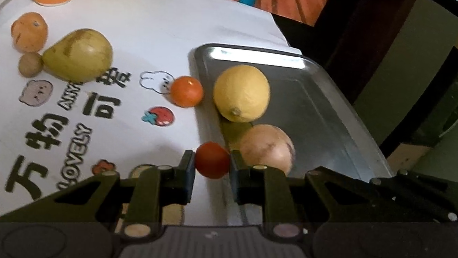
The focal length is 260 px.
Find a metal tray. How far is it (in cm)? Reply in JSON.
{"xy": [328, 135], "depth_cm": 27.9}
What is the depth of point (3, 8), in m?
0.26
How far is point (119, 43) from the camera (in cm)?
31.2
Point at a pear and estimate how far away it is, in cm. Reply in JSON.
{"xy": [83, 54], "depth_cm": 20.8}
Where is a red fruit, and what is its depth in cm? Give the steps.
Location: (212, 160)
Edges: (212, 142), (212, 178)
Apparent span = 178 − 142 = 36 px
Physical span ≈ 2.2 cm
Distance = focal length × physical span / apparent span = 260 × 2.2 / 36 = 15.9 cm
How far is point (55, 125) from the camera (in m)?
0.19
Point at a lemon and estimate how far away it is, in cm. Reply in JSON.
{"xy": [242, 88], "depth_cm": 23.1}
